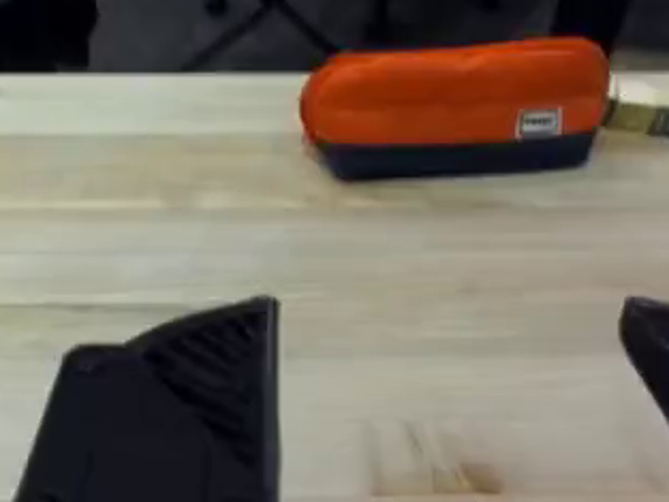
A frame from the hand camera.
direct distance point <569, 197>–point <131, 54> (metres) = 1.85
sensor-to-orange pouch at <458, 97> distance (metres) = 0.58
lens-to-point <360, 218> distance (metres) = 0.58
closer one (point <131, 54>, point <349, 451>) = point <349, 451>
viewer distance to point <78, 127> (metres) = 0.65
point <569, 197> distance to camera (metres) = 0.61
